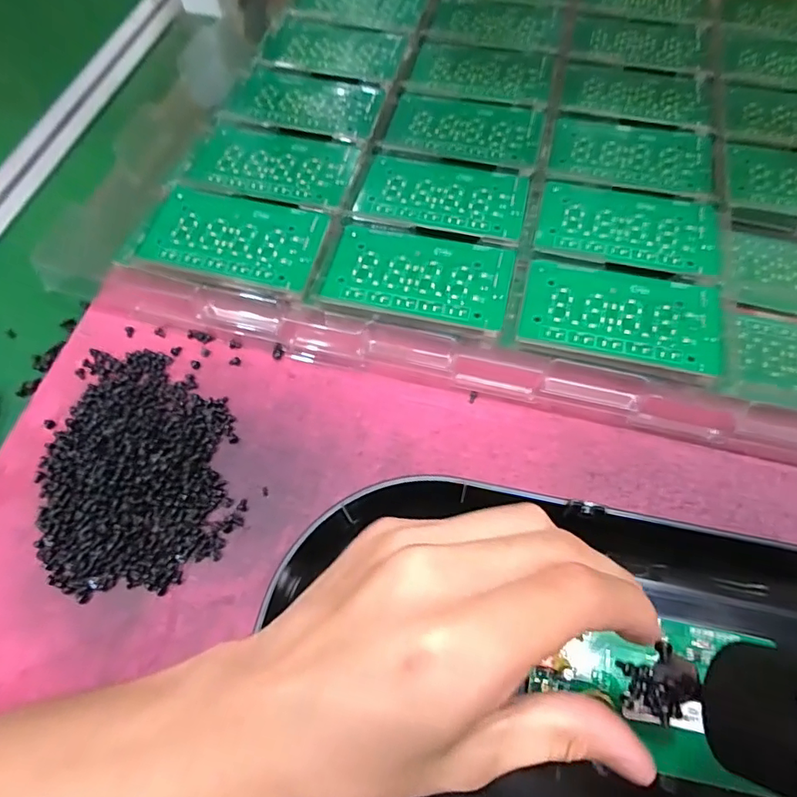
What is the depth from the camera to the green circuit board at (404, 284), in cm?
31.7
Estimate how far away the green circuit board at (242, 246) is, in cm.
32.9
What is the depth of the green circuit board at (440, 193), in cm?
34.7
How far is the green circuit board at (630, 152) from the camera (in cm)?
36.9
